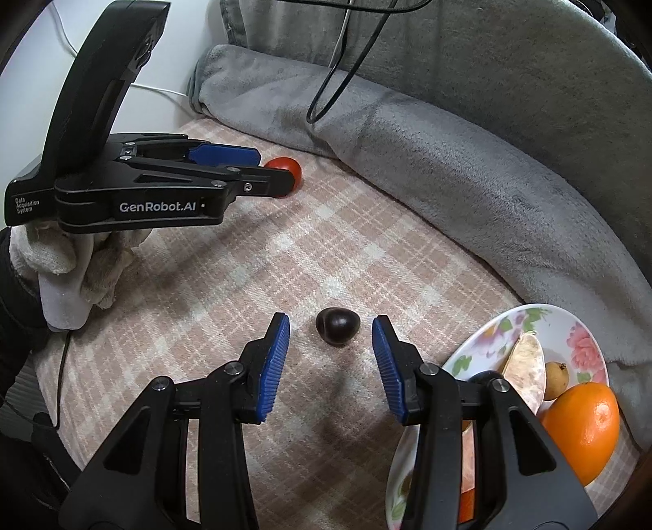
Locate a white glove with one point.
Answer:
(73, 261)

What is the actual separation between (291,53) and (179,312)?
0.28 meters

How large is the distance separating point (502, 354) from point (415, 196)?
0.12 m

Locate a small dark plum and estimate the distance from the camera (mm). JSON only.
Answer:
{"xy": [338, 325], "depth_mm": 129}

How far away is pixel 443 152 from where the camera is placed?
0.14 meters

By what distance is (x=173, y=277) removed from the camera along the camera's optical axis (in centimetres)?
16.6

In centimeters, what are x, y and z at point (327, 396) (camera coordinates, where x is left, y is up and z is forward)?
(0.0, -7.9, 12.7)

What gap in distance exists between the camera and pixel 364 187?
201 mm

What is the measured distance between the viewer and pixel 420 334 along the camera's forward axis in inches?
5.60

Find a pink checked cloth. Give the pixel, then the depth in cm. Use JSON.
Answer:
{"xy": [285, 253], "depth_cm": 17.3}

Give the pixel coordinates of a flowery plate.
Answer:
[542,322]

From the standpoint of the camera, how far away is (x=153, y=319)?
14.8cm

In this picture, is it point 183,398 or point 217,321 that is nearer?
point 183,398

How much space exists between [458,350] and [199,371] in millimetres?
150

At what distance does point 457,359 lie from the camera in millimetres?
102

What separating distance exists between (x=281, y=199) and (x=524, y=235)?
182 millimetres

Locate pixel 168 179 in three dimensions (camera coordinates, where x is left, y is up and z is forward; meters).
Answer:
(0.069, 0.034, 0.090)

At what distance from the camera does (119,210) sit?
0.07 m

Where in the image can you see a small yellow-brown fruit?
[555,379]

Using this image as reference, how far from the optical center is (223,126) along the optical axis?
26.6cm

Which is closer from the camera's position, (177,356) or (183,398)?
(183,398)

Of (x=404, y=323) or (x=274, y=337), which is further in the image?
(x=404, y=323)
